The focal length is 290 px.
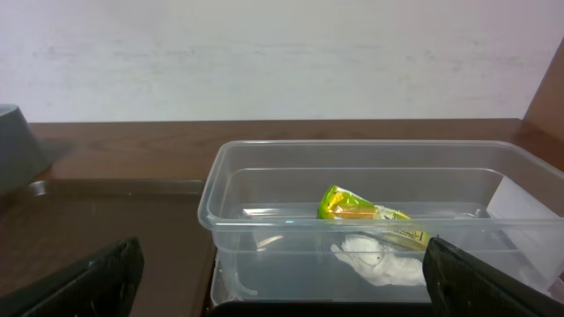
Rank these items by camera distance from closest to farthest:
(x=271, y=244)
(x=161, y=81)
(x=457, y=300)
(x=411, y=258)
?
(x=457, y=300) < (x=271, y=244) < (x=411, y=258) < (x=161, y=81)

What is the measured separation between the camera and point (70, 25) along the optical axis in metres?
0.53

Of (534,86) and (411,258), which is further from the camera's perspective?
(534,86)

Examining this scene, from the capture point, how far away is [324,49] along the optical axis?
0.56m

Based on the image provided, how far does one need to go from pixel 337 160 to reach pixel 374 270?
118mm

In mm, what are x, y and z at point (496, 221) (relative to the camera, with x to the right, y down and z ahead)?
(160, 47, 209)

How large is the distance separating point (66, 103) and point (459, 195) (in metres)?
0.74

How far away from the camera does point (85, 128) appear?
1.913 feet

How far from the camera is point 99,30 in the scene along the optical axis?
1.759 feet

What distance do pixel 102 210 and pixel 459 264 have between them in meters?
0.40

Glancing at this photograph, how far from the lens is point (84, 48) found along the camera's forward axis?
552mm

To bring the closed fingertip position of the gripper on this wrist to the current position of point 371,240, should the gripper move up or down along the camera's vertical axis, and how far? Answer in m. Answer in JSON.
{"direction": "down", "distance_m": 0.036}

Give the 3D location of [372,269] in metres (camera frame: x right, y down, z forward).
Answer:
(0.083, 0.101, 0.255)

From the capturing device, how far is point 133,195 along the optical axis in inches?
15.26

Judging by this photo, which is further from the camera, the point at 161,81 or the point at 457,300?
the point at 161,81

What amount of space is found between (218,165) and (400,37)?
1.544 feet

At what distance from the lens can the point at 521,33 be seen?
0.55 m

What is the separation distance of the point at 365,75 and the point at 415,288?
440 millimetres

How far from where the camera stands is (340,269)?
0.26 metres

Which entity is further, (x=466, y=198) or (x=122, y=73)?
(x=122, y=73)

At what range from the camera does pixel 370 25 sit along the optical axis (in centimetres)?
53.6

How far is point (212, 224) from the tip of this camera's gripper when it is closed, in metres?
0.11

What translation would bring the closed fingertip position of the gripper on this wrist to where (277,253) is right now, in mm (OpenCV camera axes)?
(-1, 42, 133)

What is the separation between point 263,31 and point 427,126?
0.38m

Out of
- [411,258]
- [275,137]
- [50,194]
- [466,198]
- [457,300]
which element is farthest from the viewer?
[275,137]

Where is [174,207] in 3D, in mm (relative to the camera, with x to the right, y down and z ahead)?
(-135, 64, 366)

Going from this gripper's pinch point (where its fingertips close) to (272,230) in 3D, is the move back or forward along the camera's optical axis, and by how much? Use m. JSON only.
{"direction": "forward", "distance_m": 0.110}
